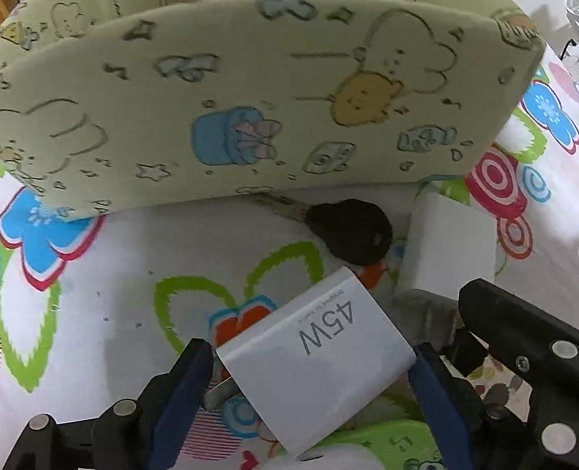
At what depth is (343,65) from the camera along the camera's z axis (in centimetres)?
7.4

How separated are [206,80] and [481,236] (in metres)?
0.124

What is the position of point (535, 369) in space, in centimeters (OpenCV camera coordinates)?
(6.1, 3.2, 5.7)

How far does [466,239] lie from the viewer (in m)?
0.123

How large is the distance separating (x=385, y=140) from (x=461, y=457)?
0.340 ft

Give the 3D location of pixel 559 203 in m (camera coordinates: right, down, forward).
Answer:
(0.184, -0.026, 0.162)

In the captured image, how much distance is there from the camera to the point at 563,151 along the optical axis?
180 millimetres

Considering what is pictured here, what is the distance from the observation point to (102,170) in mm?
102

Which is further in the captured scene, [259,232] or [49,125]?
[259,232]

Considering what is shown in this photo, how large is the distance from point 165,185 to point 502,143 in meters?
0.201

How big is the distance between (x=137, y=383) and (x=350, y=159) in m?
0.130

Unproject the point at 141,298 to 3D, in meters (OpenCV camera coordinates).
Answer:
(-0.066, 0.027, 0.130)

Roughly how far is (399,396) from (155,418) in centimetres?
10.2

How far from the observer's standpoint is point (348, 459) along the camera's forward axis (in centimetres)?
9.2

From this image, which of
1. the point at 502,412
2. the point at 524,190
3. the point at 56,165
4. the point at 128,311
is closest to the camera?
the point at 502,412

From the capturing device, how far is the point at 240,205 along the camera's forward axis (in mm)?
147

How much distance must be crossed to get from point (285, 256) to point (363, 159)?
5.3 cm

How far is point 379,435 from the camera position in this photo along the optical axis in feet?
0.357

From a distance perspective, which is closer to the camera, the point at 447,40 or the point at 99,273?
the point at 447,40

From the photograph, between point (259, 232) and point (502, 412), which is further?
point (259, 232)

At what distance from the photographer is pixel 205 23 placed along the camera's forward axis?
0.058 metres

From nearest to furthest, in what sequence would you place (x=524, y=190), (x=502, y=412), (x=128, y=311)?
(x=502, y=412) < (x=128, y=311) < (x=524, y=190)

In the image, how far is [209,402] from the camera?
109 mm
